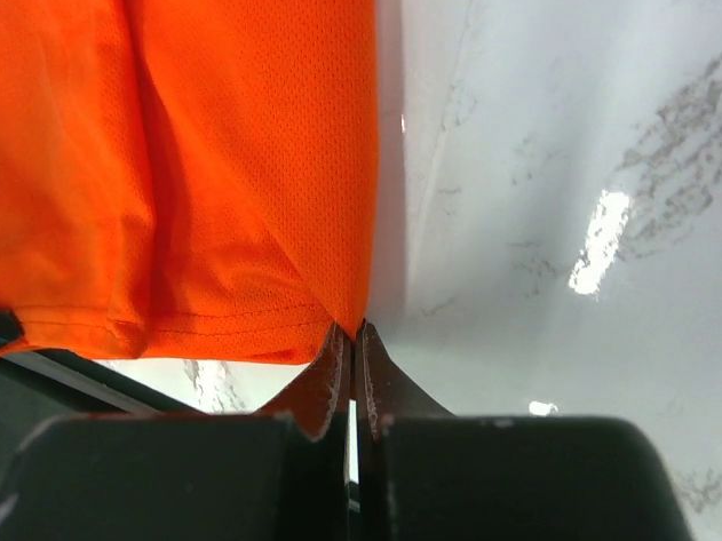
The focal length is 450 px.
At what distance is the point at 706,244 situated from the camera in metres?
0.113

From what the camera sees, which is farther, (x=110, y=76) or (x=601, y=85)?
(x=110, y=76)

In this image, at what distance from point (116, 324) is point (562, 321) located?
15.3cm

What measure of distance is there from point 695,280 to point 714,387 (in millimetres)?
31

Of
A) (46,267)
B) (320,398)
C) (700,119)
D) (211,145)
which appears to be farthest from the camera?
(46,267)

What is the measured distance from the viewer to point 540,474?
0.031 meters

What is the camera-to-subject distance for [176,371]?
189 millimetres

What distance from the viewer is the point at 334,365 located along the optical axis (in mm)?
103

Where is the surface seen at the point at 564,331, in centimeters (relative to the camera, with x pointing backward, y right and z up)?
(-13.0, 6.0, -1.8)

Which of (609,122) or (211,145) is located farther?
(211,145)

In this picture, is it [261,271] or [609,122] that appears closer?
[609,122]

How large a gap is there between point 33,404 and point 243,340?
0.503ft

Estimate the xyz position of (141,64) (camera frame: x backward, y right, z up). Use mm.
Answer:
(-149, -74, 69)

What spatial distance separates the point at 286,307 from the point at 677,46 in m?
0.128

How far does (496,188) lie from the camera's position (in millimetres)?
128

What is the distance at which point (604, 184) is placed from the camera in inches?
4.64

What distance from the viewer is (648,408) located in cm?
12.7

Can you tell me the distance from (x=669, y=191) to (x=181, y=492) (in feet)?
0.421

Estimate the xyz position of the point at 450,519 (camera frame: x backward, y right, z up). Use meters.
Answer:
(-0.030, 0.006, -0.017)

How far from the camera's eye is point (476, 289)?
0.137 meters

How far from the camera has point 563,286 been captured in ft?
0.419

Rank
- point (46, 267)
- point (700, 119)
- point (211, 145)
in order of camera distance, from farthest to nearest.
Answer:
point (46, 267) → point (211, 145) → point (700, 119)
